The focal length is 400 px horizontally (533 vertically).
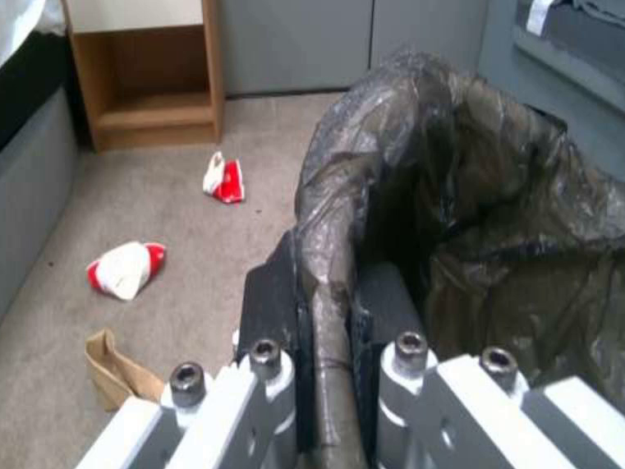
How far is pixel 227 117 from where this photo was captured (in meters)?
1.421

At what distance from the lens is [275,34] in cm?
145.1

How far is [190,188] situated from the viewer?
3.626 ft

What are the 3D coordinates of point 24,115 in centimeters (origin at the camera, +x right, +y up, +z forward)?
(-66.7, 20.7, 88.4)

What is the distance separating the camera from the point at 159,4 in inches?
42.69

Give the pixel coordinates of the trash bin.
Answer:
(511, 225)

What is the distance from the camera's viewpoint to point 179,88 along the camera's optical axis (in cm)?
142.2

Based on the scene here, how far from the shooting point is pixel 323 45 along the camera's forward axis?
1.483m

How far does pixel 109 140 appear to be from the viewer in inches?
49.17

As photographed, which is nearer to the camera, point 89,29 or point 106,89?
point 89,29

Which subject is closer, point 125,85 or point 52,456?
point 52,456

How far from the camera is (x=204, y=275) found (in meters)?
0.864

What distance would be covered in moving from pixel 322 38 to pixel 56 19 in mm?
849

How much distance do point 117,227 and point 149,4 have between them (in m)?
0.472

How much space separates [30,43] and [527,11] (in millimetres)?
1334

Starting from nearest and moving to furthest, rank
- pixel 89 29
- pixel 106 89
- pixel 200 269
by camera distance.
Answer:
pixel 200 269 < pixel 89 29 < pixel 106 89

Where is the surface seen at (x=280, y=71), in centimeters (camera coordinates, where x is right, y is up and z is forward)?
(-12.2, 45.3, 151.0)

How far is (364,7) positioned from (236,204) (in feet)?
2.505
